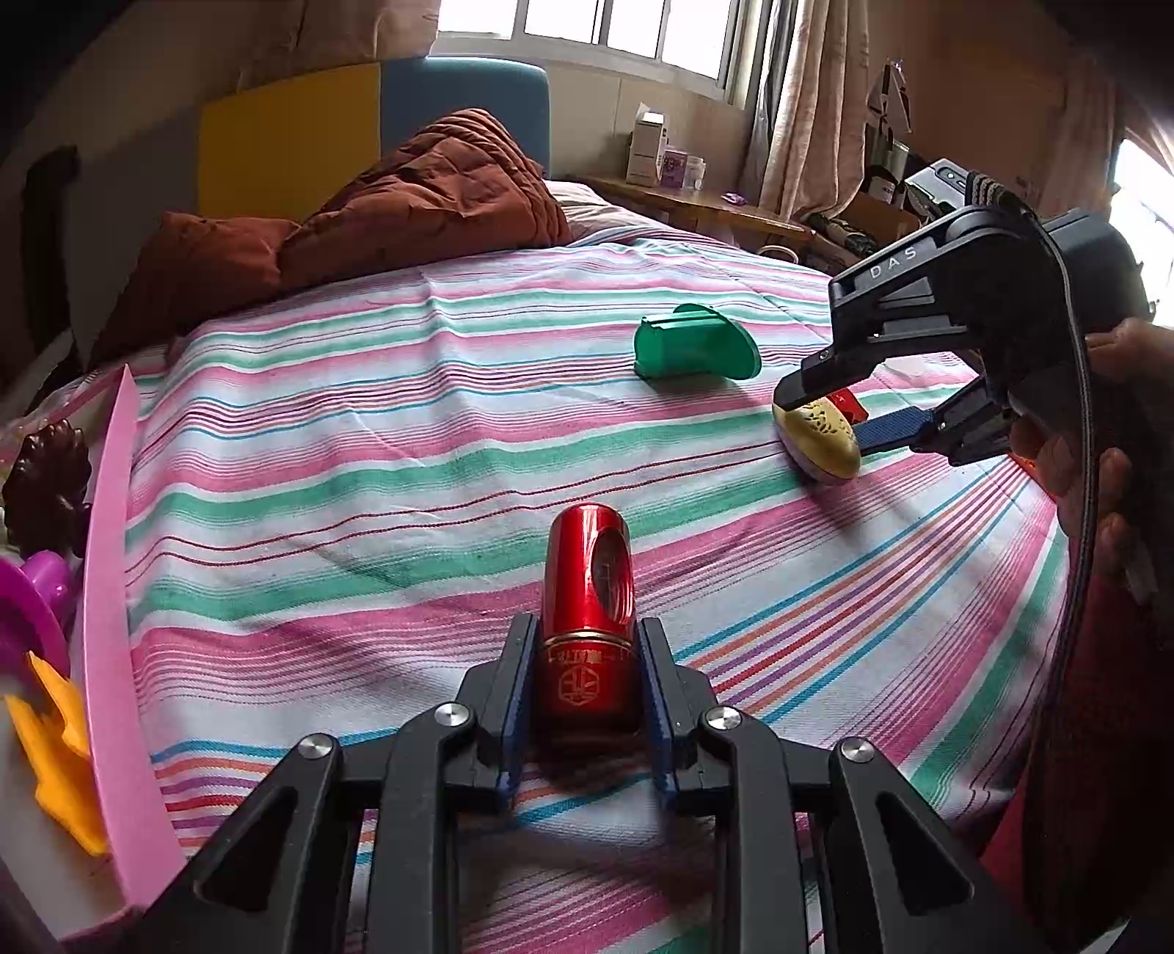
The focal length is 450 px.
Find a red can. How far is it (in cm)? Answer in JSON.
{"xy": [588, 687], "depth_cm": 9.5}
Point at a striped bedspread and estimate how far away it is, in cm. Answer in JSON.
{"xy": [356, 465], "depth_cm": 16.1}
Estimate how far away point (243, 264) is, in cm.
24.3
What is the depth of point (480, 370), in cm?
22.4
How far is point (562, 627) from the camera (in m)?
0.104
